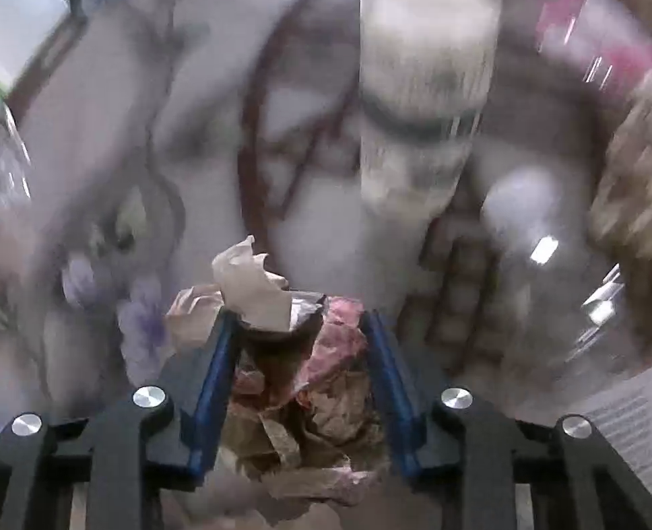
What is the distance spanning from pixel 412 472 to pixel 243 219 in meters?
0.149

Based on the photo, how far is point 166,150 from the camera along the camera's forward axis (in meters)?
0.212

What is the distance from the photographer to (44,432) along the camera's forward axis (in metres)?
0.063

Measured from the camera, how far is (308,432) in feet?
0.392

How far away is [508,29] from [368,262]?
0.176 m

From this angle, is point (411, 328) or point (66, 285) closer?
point (411, 328)

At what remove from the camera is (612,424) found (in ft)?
0.478

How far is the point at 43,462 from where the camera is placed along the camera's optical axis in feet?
0.188

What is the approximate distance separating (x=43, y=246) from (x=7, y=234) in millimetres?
42

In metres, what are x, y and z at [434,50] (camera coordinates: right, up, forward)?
(0.037, 0.069, 0.119)

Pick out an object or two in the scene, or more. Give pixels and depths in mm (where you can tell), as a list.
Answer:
- patterned table (112, 116): 227 mm
- clear bottle (543, 264)
- white paper cup (425, 82): 128 mm

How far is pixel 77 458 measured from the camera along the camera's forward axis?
0.209 feet

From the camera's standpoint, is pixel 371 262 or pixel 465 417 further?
pixel 371 262

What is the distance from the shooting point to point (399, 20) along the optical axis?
12.2 centimetres

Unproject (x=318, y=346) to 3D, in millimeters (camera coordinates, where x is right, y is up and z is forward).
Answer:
(-2, -24, 120)

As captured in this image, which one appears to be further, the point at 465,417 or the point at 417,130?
the point at 417,130

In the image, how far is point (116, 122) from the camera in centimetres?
22.4

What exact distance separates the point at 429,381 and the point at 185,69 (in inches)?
9.14
